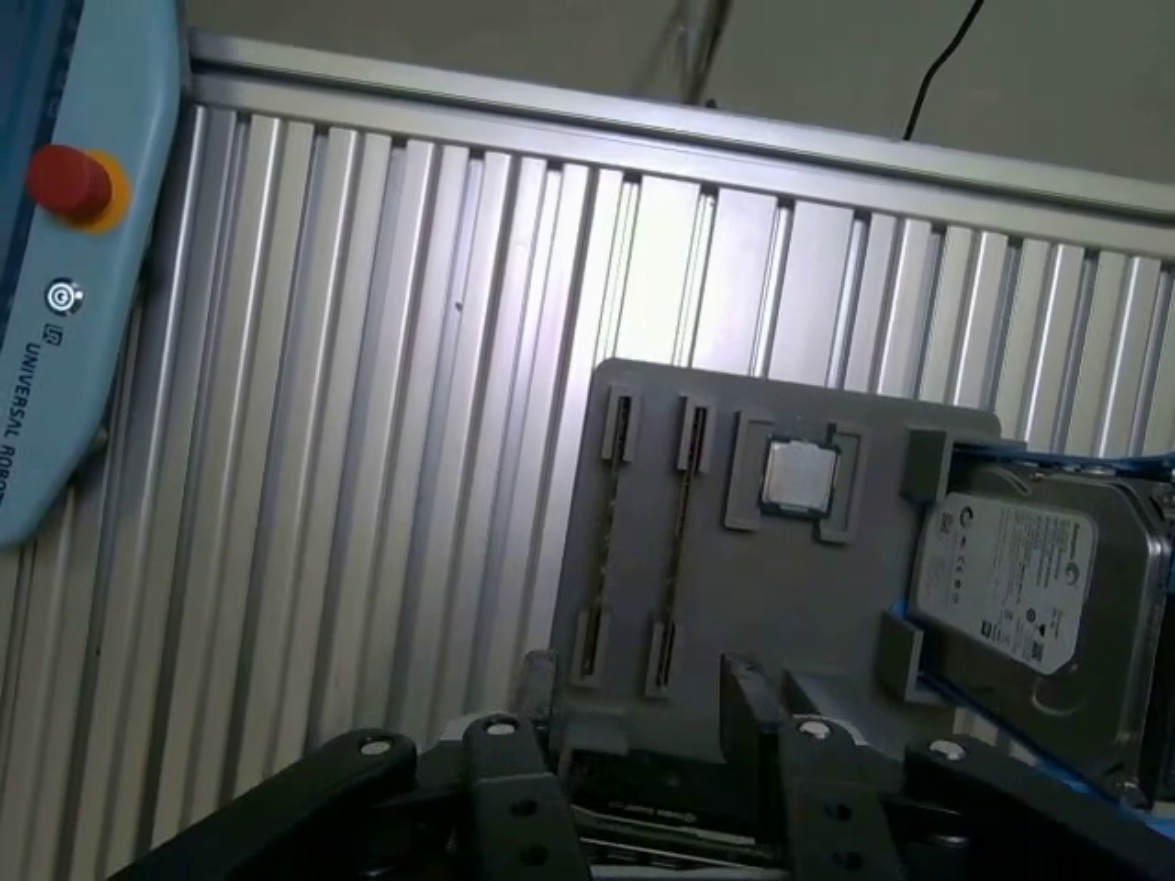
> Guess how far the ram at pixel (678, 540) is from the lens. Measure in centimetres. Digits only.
36.0
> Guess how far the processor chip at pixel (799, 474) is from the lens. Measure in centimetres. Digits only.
35.1
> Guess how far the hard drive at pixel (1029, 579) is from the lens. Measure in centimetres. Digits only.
27.3
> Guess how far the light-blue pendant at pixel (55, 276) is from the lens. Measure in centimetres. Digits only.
32.8
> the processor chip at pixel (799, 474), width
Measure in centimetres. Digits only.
3.4
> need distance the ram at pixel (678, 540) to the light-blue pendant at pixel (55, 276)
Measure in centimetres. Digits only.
31.5
